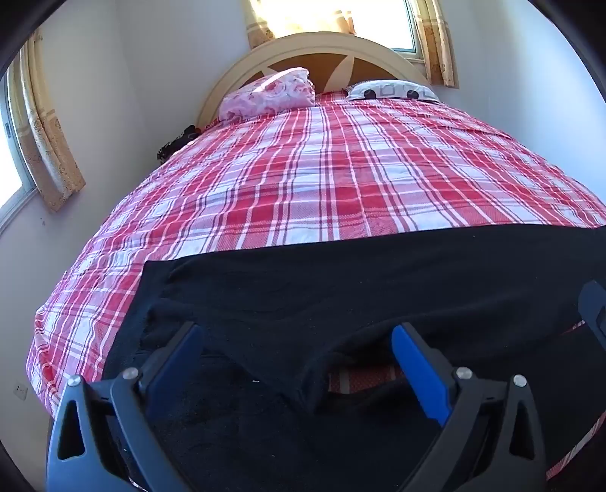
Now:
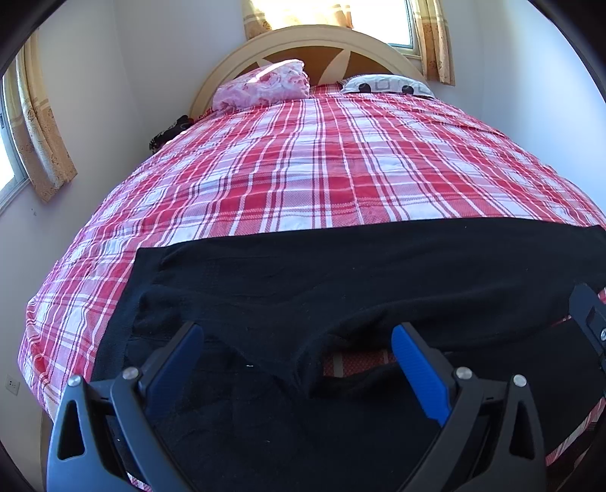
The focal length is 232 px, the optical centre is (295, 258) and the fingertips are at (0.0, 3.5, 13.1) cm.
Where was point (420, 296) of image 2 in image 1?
[428, 309]
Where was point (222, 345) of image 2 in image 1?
[228, 360]
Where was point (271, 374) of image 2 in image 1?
[277, 391]
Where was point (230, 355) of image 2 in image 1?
[236, 370]
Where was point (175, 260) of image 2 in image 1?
[182, 274]
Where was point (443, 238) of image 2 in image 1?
[451, 248]
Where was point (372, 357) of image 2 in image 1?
[379, 373]
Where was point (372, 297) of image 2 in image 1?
[379, 311]
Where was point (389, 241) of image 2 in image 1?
[396, 252]
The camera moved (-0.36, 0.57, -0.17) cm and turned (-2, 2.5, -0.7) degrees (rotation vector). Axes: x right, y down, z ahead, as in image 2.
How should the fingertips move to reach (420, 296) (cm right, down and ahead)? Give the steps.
Same point in image 1: (428, 309)
Lens distortion: too large to triangulate
Depth by eye ~ 16.9 cm
Right of the camera ~ 10.3 cm
Down from the camera ~ 3.1 cm
From the fingertips = (right, down, depth) - fingertips = (10.3, 3.1, 16.9) - (0.0, 3.5, 13.1) = (10.3, -0.4, 3.8) cm
If I closed now, would that point be between the fingertips? no
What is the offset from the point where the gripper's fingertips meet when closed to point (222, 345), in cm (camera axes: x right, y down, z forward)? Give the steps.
Same point in image 1: (228, 360)
Lens distortion: too large to triangulate
Depth by eye ~ 17.2 cm
Right of the camera ~ -5.9 cm
Down from the camera ~ 7.0 cm
From the fingertips = (right, down, depth) - fingertips = (-5.9, 7.0, 17.2) - (0.0, 3.5, 13.1) = (-5.9, 3.5, 4.1) cm
If I closed now, would that point be between the fingertips? no
